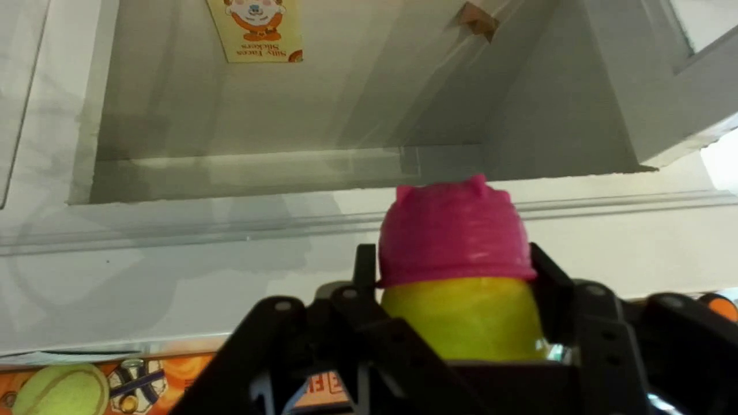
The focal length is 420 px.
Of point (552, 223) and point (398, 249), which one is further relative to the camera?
point (552, 223)

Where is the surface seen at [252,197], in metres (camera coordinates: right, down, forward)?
(-0.094, -0.010, 0.332)

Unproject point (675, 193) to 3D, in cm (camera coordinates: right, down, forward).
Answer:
(25.0, -1.4, 35.0)

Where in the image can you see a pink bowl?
(453,227)

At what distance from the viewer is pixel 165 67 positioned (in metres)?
0.584

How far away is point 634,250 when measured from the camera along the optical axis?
31.5 cm

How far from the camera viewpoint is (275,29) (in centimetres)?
53.8

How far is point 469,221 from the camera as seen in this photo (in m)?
0.136

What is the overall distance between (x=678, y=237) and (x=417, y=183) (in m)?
0.525

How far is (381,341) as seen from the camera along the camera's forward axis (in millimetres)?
95

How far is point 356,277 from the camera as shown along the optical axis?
13.8cm

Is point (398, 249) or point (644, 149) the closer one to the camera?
point (398, 249)

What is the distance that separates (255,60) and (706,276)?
21.75 inches

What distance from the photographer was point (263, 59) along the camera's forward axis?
0.586 metres

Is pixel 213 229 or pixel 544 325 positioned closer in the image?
pixel 544 325

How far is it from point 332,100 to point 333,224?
414mm

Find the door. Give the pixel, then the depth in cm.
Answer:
[652,91], 33.4 cm

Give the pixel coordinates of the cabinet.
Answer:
(173,283)

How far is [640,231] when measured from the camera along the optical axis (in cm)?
32.2

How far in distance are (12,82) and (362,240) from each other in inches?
12.23

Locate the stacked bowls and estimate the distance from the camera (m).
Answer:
(456, 250), 0.132 m

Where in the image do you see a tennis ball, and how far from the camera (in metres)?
[60, 389], 0.330 metres

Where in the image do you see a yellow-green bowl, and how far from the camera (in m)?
(467, 317), 0.126 m
